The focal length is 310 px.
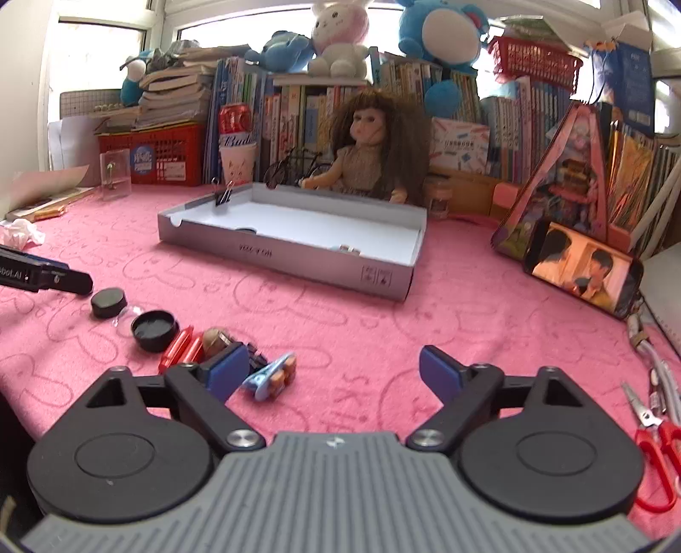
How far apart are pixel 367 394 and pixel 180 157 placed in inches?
27.30

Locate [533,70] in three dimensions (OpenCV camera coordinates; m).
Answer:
(0.414, -0.420, 0.468)

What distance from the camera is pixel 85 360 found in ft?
0.54

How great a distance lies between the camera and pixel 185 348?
186 millimetres

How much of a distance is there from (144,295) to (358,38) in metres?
0.69

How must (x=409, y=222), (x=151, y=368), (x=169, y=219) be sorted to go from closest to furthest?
1. (x=151, y=368)
2. (x=169, y=219)
3. (x=409, y=222)

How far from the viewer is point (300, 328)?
235 mm

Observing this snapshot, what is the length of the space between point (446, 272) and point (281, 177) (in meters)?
0.43

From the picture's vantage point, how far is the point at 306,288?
28.9 centimetres

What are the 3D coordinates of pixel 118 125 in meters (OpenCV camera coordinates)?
(-0.592, -0.397, 0.646)

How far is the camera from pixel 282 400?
171 millimetres

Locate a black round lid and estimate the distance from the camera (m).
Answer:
[108,301], 0.211 m

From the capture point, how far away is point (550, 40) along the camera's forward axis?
386 mm

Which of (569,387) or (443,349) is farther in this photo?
(443,349)

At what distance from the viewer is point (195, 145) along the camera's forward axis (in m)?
0.63

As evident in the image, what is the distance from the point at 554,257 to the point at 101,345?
48.5 cm

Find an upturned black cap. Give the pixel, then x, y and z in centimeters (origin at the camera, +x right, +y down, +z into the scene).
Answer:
[153, 329], at (-12.8, 4.1, 19.4)

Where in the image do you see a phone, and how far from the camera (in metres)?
(583, 274), 0.309 metres

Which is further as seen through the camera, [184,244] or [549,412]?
[184,244]

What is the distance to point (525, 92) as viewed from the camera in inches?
18.83
